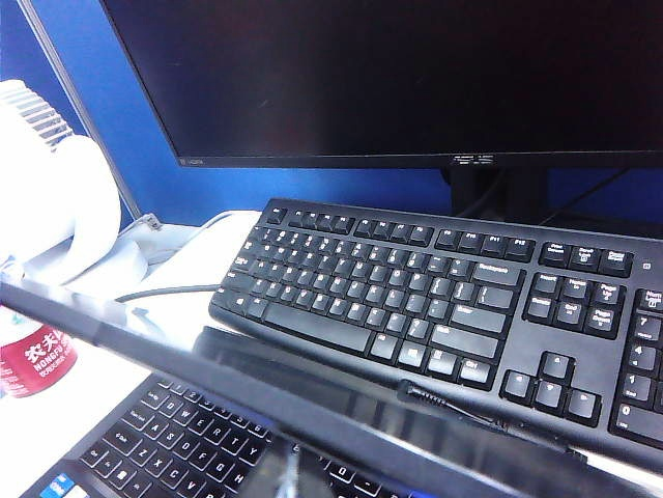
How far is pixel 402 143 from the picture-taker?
0.35m

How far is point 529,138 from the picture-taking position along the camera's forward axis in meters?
0.30

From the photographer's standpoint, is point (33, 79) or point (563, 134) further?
point (33, 79)

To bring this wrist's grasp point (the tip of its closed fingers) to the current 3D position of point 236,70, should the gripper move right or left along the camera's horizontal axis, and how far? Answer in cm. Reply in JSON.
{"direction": "left", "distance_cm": 7.2}

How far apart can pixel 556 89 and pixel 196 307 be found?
0.38 m

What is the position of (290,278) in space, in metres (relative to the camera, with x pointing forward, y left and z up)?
(0.442, 0.044, -0.029)

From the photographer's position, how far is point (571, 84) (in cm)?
27.0

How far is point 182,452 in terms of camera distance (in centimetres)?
33.1

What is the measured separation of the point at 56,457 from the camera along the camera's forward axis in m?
0.36

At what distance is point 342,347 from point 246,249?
0.17 meters

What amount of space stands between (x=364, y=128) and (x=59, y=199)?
0.41 m

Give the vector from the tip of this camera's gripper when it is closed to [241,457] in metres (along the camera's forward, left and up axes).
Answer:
(0.220, 0.055, -0.103)

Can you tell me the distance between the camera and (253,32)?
1.153 ft

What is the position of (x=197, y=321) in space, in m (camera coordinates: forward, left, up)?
(0.473, 0.141, -0.074)

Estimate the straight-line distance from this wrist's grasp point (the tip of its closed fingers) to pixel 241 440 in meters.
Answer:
0.26

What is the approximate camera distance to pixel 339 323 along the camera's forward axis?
389mm

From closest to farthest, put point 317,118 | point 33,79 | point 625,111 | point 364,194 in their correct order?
point 625,111, point 317,118, point 364,194, point 33,79

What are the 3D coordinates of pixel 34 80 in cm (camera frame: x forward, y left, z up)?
(77.5, 49.7, 27.4)

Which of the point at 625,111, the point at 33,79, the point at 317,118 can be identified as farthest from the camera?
the point at 33,79

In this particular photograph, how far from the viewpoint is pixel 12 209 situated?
0.52 m

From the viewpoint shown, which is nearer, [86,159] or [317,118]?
[317,118]

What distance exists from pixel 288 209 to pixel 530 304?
0.882ft

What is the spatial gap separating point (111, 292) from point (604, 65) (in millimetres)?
578

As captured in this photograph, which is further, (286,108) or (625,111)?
(286,108)

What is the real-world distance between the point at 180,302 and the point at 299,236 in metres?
0.15

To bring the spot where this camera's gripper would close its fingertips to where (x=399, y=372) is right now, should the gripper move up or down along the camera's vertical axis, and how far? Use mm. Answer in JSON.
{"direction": "down", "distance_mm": 55}

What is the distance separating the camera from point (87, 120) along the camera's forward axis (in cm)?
81.2
